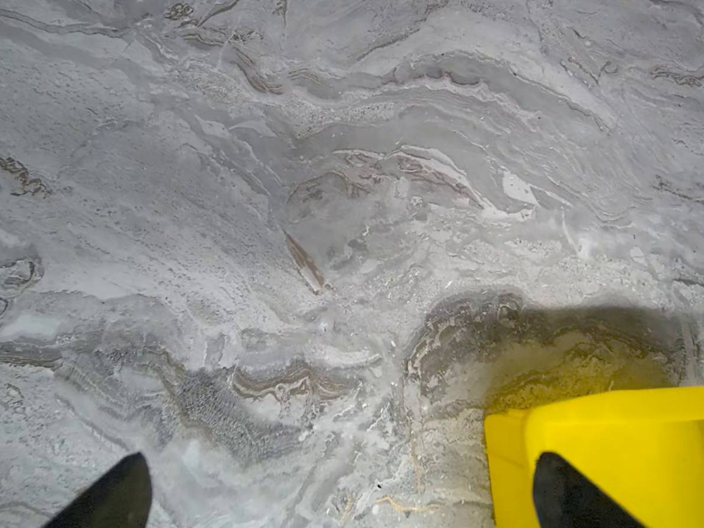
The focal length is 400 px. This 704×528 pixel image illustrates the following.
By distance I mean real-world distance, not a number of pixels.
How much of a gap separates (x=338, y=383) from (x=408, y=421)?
5.4 centimetres

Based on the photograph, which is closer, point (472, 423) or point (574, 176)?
point (472, 423)

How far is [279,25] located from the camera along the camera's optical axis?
0.344 metres

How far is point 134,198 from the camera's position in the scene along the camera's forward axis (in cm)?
29.2

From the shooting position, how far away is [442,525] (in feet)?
0.866

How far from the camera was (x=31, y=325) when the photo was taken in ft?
0.864

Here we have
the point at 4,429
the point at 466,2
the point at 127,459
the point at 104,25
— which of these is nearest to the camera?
the point at 127,459

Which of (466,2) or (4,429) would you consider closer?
(4,429)

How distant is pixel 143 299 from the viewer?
0.905 ft

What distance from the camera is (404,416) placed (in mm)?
278

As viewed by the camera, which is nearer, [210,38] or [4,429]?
[4,429]

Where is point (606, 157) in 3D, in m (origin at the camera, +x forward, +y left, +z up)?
(0.349, -0.223, 0.088)

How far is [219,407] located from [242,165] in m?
0.167

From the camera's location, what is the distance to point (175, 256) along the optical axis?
0.936 feet

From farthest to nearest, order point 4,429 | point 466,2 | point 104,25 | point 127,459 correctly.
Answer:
point 466,2 > point 104,25 > point 4,429 > point 127,459

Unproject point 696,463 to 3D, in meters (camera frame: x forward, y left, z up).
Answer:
(0.290, -0.243, -0.132)

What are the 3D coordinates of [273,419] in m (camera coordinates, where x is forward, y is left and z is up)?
(0.267, 0.053, -0.096)

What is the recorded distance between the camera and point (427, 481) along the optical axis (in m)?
0.269

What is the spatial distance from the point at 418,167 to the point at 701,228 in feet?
0.815

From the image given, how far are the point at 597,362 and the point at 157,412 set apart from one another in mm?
315

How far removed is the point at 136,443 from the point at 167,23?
0.310 m

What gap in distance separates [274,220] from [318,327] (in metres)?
0.083

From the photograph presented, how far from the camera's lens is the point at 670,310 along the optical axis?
0.321 m
